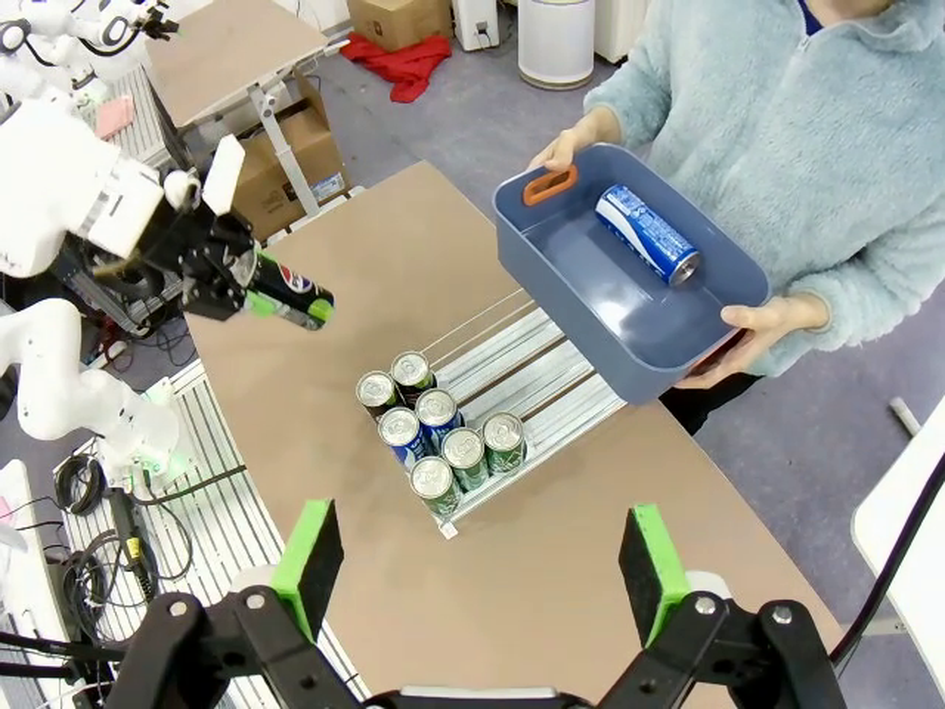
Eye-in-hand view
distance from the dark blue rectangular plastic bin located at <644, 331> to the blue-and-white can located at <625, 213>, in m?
0.145 meters
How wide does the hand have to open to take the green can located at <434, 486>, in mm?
46 millimeters
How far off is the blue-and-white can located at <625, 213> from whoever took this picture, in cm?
60.2 centimeters
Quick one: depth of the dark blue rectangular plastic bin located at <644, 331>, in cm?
58.9 centimeters
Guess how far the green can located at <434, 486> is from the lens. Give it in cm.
62.3 centimeters
